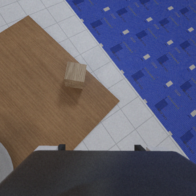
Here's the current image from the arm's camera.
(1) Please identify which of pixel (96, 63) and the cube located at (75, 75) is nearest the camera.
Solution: The cube located at (75, 75).
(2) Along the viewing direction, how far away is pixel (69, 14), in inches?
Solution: ~14 inches.
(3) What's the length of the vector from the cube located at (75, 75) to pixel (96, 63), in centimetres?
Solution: ~7 centimetres.
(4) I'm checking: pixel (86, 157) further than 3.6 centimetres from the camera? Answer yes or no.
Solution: Yes.
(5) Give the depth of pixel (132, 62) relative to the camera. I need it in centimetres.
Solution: ~133 centimetres.
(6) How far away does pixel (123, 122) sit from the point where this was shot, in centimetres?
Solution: ~29 centimetres.
